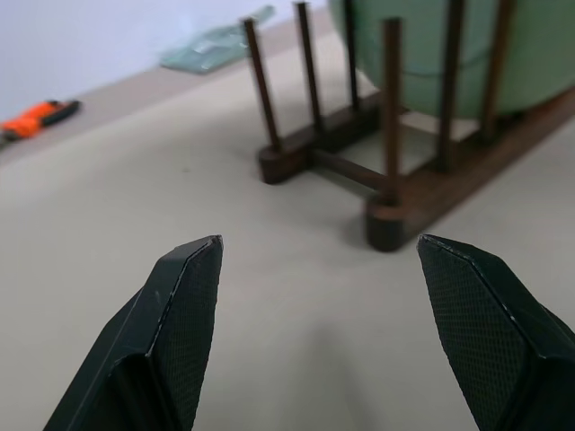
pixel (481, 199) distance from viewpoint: 0.19 meters
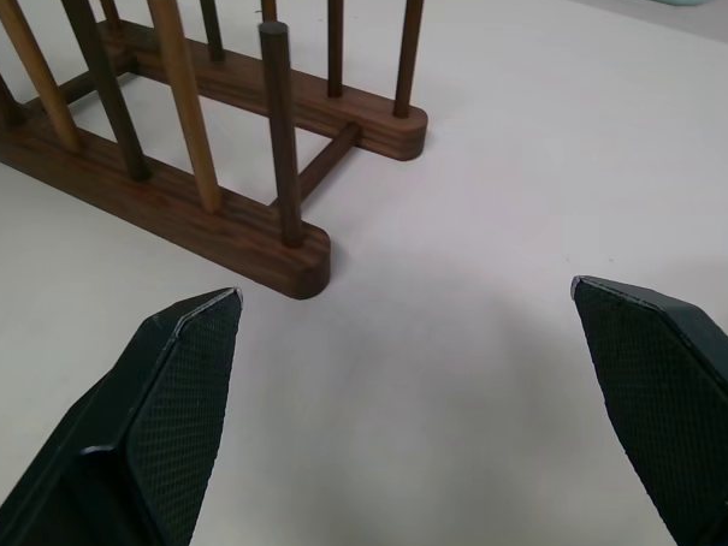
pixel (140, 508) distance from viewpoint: 0.06 meters
